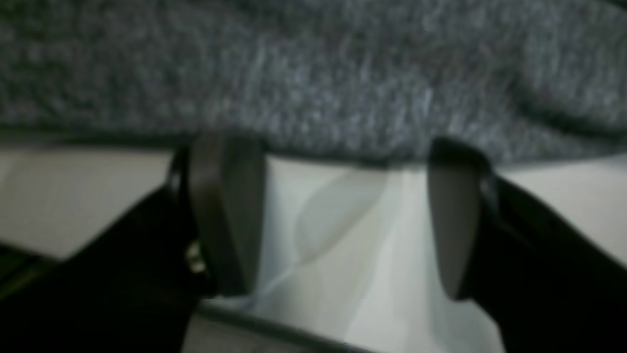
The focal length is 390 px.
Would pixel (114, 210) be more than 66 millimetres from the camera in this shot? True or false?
true
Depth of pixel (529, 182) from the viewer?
Seen from the camera, pixel (529, 182) lies at a depth of 128 millimetres.
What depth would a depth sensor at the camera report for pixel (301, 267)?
In camera coordinates, pixel (301, 267) has a depth of 126 millimetres.
